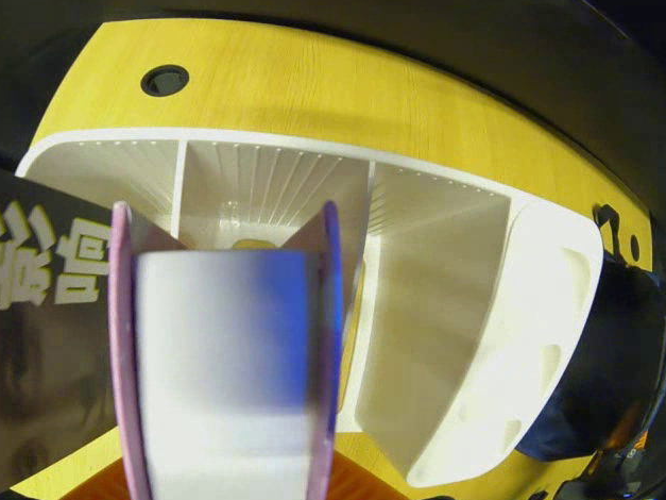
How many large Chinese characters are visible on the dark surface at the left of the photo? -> Two characters
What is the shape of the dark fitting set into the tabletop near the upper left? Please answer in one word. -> Round
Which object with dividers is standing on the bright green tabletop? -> The tabletop is yellow rather than green, and a white organiser with dividers stands on it.
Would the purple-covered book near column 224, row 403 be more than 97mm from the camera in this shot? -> No.
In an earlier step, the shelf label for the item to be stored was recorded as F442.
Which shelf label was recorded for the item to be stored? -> The recorded shelf label was F442.
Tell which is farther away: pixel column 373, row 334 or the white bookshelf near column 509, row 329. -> pixel column 373, row 334
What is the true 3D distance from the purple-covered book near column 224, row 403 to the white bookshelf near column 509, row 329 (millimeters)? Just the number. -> 189
